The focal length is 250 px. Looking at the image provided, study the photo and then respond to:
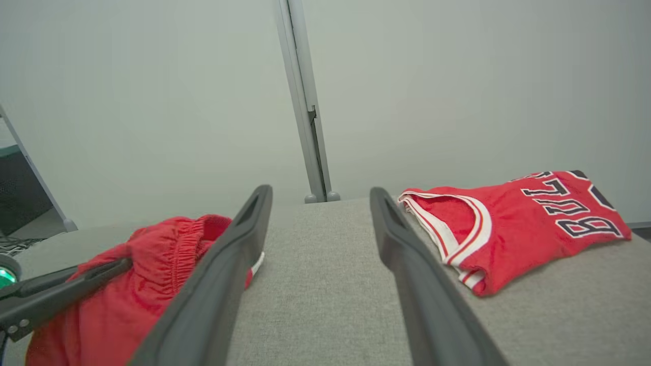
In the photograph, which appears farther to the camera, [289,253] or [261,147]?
[261,147]

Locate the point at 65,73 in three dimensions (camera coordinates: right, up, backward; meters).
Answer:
(-0.754, 0.309, -0.687)

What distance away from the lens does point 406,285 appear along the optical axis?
0.07 m

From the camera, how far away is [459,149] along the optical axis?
659mm

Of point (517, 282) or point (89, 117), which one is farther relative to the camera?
point (89, 117)

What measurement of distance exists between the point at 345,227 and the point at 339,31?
0.47 metres

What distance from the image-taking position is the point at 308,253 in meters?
0.32

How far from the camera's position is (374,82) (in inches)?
24.22

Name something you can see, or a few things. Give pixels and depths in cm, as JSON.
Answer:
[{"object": "shorts", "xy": [153, 264], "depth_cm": 21.1}]

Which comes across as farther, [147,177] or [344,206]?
[147,177]

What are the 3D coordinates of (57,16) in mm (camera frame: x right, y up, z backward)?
(-723, 445, -623)

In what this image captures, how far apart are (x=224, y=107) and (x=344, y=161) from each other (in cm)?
36.7

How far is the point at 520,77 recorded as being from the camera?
1.881 ft

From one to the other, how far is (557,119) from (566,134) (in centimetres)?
5.2

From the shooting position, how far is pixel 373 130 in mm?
665

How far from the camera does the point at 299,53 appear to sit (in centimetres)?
61.1

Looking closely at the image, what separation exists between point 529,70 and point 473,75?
130 mm

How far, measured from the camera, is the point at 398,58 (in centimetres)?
58.7
